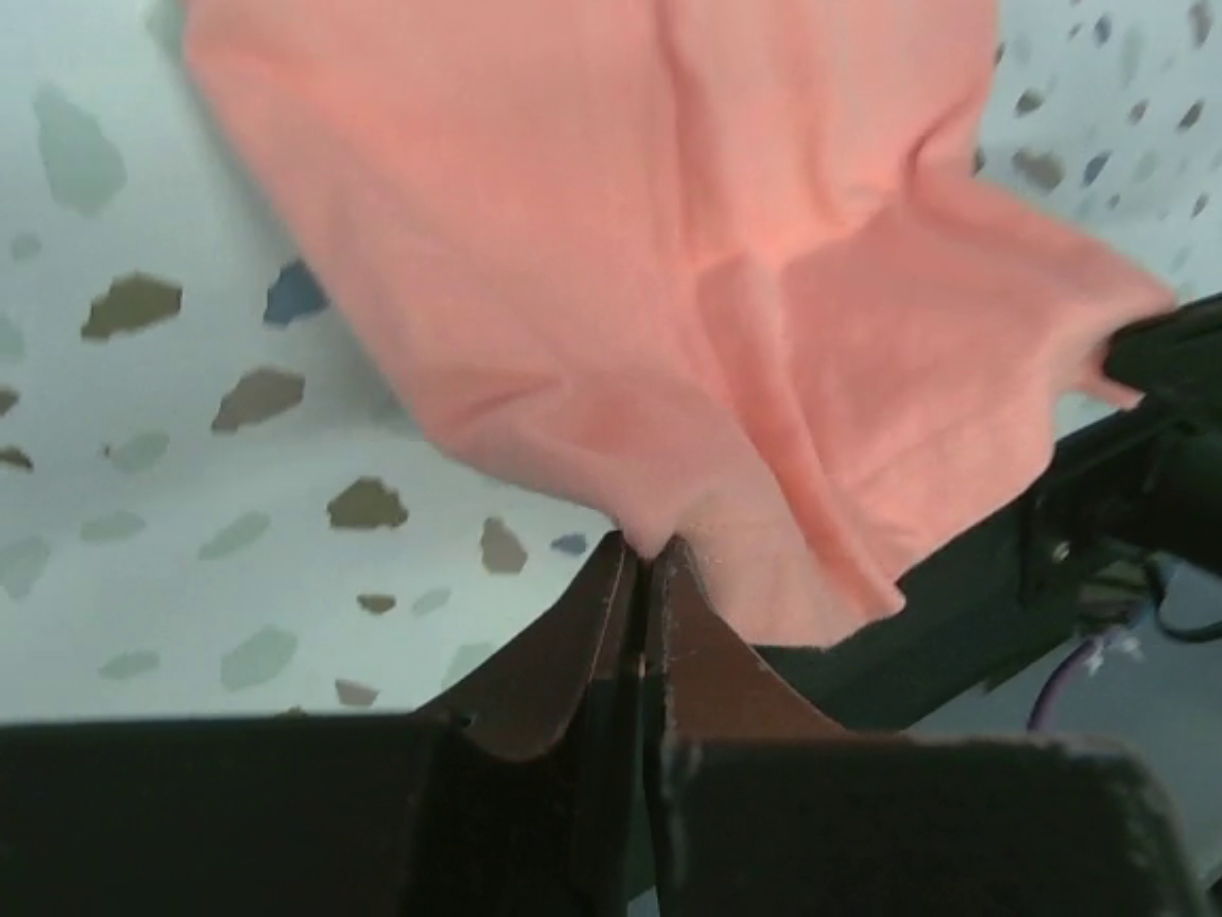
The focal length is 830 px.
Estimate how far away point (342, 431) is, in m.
0.197
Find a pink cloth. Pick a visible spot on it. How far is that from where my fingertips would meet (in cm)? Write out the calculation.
Where the fingertips would meet: pixel (646, 551), depth ≈ 14.8 cm
Pink cloth: pixel (616, 164), depth ≈ 20.9 cm
Ahead = object depth - fingertip depth = 20.9 - 14.8 = 6.1 cm
Right of the fingertips ≈ -1.1 cm
Down from the fingertips ≈ -8.7 cm
Total distance = sqrt(ahead^2 + right^2 + down^2) = sqrt(6.1^2 + (-1.1)^2 + (-8.7)^2) = 10.7 cm
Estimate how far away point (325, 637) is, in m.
0.214
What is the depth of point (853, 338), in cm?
23.1
